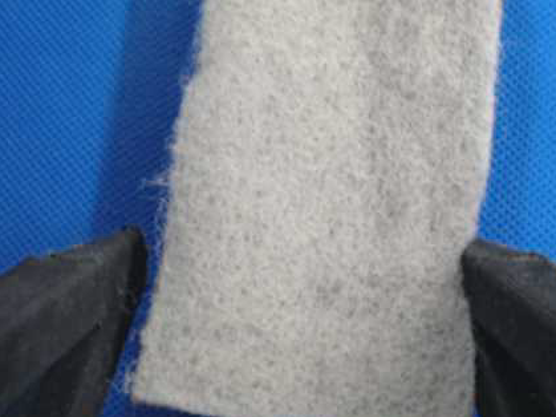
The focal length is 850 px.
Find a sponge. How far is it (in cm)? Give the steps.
Position in the image: (335, 140)
Endpoints: (173, 148), (486, 175)
Span in pixels = √((486 − 173)² + (175 − 148)²) = 314 px
Real span ≈ 4.6 cm
Depth = focal length × real span ÷ span in pixels = 850 × 4.6 ÷ 314 = 12.5 cm
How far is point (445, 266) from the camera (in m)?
0.125
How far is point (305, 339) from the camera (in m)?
0.121
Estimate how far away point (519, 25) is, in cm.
15.9
